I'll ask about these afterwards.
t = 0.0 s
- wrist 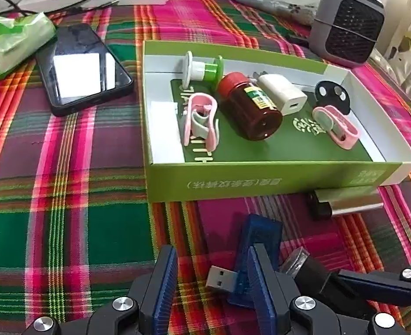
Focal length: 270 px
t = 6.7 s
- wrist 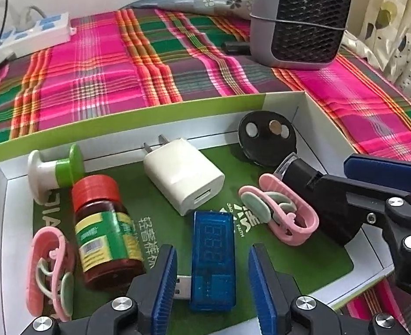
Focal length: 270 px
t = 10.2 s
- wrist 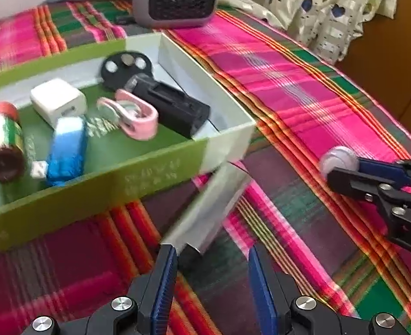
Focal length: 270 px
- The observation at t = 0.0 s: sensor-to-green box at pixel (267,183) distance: 0.16 m
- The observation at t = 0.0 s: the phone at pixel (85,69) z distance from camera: 0.22 m
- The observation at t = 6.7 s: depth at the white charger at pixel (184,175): 0.15 m
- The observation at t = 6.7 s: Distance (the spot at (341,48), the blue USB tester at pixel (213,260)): 0.43 m
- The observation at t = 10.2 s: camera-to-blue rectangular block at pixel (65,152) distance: 0.15 m
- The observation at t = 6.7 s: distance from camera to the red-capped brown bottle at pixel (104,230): 0.11 m
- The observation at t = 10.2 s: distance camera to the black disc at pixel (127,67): 0.21 m
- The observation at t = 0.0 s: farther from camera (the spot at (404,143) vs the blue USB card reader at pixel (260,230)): The spot at (404,143)
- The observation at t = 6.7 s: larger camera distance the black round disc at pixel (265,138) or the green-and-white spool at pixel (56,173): The black round disc
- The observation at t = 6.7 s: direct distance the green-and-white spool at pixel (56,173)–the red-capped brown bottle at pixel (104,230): 0.05 m
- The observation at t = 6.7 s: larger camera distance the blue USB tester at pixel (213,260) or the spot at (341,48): The spot at (341,48)
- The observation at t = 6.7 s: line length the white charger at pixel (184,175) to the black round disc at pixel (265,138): 0.06 m
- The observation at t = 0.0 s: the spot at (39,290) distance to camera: 0.11 m
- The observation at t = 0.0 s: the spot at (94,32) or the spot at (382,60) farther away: The spot at (382,60)
